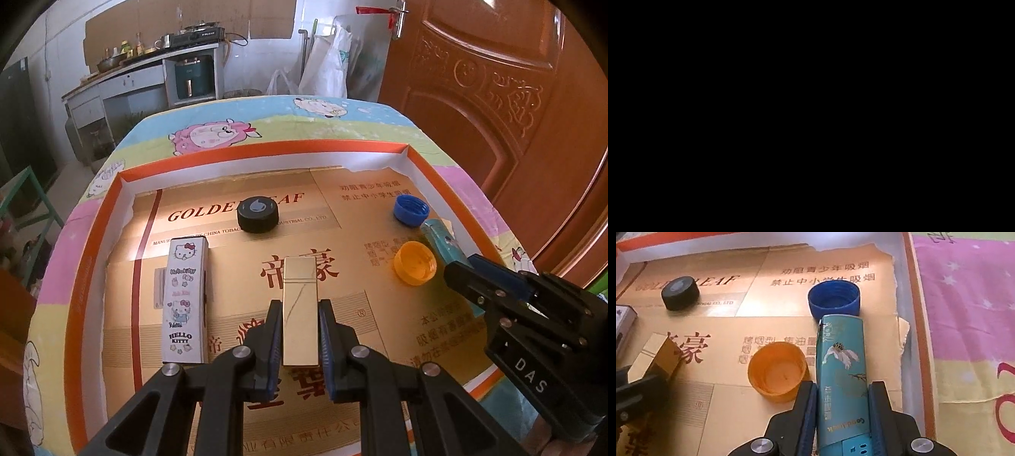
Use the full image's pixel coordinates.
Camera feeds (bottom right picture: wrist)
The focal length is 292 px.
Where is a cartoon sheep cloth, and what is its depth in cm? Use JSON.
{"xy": [992, 294], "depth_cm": 18.8}
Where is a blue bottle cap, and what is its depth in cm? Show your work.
Position in the image: (834, 298)
Opposite edges: (808, 304), (860, 294)
Size in pixels = sqrt((860 - 808)**2 + (304 - 294)**2) = 53 px
Physical size ~ 3.0 cm
Distance from the camera = focal length * physical size / size in pixels = 292 * 3.0 / 53 = 16.5 cm
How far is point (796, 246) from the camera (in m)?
0.235
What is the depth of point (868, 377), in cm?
14.4
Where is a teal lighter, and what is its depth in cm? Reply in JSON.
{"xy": [842, 383], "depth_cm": 11.8}
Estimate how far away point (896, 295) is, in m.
0.178
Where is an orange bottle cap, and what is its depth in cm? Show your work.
Position in the image: (776, 369)
Opposite edges: (760, 395), (796, 345)
Size in pixels = sqrt((796 - 760)**2 + (395 - 345)**2) = 62 px
Physical size ~ 3.1 cm
Distance from the camera = focal length * physical size / size in pixels = 292 * 3.1 / 62 = 14.6 cm
